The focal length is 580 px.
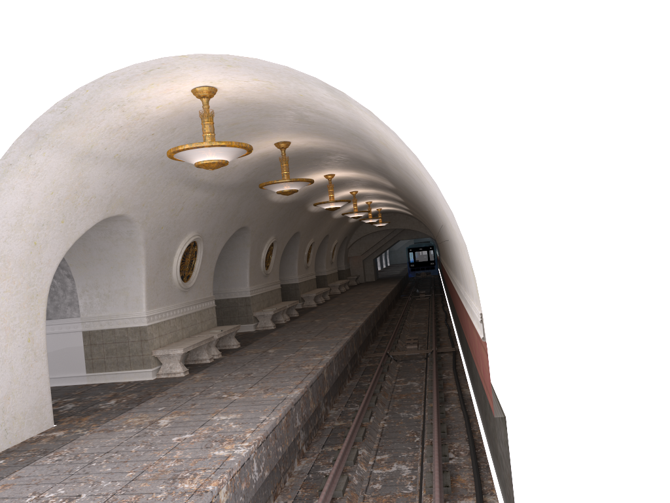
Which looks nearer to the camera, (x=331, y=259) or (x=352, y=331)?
(x=352, y=331)

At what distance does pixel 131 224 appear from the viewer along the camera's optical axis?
31.5ft

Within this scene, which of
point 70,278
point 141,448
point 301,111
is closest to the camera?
point 141,448

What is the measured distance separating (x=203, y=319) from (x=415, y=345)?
6500mm

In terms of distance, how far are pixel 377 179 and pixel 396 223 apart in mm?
18947

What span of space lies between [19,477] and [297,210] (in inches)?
525

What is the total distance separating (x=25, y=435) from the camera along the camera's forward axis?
7.21 metres

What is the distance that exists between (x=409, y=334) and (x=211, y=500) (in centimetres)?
1593

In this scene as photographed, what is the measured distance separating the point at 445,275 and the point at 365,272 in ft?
44.1

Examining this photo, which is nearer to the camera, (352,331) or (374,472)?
(374,472)

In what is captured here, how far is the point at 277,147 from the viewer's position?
34.3 feet

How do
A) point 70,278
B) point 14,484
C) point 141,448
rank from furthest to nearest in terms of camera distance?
point 70,278, point 141,448, point 14,484

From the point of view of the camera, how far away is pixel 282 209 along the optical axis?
16.9 meters

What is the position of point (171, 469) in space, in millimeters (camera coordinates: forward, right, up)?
(5592, -1580, -2103)

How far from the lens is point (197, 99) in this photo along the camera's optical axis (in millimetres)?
7214

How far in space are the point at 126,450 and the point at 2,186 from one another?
319 centimetres

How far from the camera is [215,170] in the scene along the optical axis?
34.9 feet

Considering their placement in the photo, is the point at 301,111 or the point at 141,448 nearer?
the point at 141,448

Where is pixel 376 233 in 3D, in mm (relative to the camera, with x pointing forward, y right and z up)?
(35268, 2525, 1094)

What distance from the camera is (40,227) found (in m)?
7.30

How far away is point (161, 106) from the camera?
23.4 ft

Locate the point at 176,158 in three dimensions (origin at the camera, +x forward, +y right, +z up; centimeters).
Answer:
(698, -190, 111)

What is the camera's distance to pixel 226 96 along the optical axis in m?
7.27
